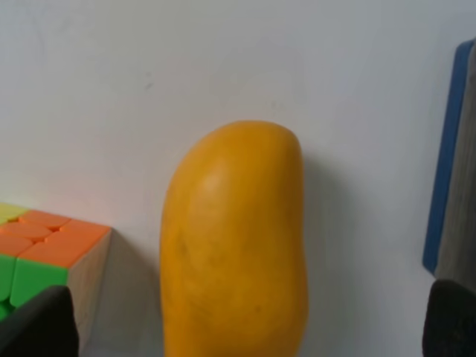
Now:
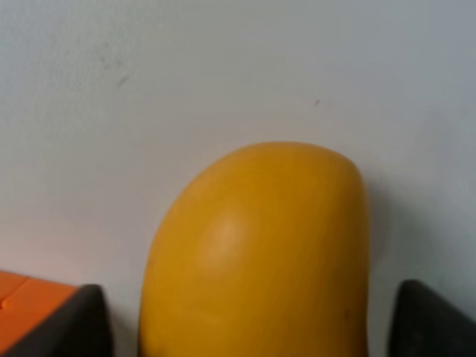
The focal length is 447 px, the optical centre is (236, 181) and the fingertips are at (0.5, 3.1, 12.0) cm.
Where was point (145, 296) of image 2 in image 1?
[166, 210]
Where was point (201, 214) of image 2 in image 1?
[202, 158]
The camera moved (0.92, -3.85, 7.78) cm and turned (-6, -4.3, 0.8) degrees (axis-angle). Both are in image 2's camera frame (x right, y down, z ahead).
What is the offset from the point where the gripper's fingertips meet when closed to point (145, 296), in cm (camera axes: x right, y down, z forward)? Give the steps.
Match in image 1: (166, 210)
Lens distortion: small
Corrected for the turn = (166, 210) rotated by (6, 4.3, -0.8) degrees = (200, 164)
Disparity in y = 164 − 296 = -132 px
Pixels from centre = 164 − 181 = -17 px
Depth = (focal length × move down − pixels from centre × move ahead) / disparity = (447 × (-3.85) − (-17) × 7.78) / (-132) = (-1720.95 − (-132.26)) / (-132) = -1588.69 / (-132) = 12.0 cm
Right of the camera = (x − centre x) × depth / focal length = (145 − 236) × 12.0 / 447 = -2.4 cm
Down from the camera = (y − centre y) × depth / focal length = (296 − 181) × 12.0 / 447 = 3.1 cm
Offset = (right, down, depth) − fingertips = (-2.4, 3.1, 12.0) − (0.5, 3.1, 12.0) = (-2.9, 0.0, 0.0) cm
Would the fingertips close on that exact spot? maybe
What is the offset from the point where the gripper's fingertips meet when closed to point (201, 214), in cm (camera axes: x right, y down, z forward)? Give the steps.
Match in image 1: (202, 158)
Lens distortion: small
Corrected for the turn = (202, 158) rotated by (6, 4.3, -0.8) degrees = (235, 111)
Disparity in y = 111 − 214 = -103 px
Pixels from centre = 111 − 181 = -70 px
Depth = (focal length × move down − pixels from centre × move ahead) / disparity = (447 × (-3.85) − (-70) × 7.78) / (-103) = (-1720.95 − (-544.6)) / (-103) = -1176.35 / (-103) = 11.4 cm
Right of the camera = (x − centre x) × depth / focal length = (201 − 236) × 11.4 / 447 = -0.9 cm
Down from the camera = (y − centre y) × depth / focal length = (214 − 181) × 11.4 / 447 = 0.8 cm
Offset = (right, down, depth) − fingertips = (-0.9, 0.8, 11.4) − (0.5, 3.1, 12.0) = (-1.4, -2.3, -0.6) cm
Would the fingertips close on that exact spot? no
